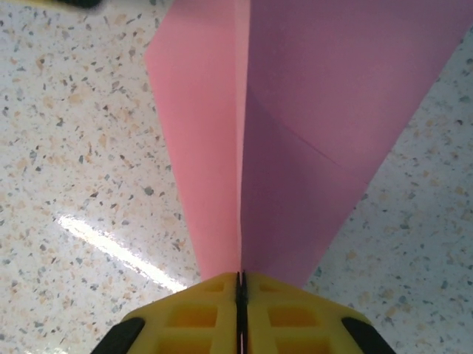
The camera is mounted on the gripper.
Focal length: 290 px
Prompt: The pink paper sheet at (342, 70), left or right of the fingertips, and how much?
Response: 3.7 centimetres right

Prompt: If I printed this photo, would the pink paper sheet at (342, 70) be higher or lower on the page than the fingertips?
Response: higher

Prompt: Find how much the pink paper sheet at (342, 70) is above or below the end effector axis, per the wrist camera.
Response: 6.2 centimetres up

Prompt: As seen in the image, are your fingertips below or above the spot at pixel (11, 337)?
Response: above

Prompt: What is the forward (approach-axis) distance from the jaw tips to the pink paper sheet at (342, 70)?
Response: approximately 4.5 centimetres

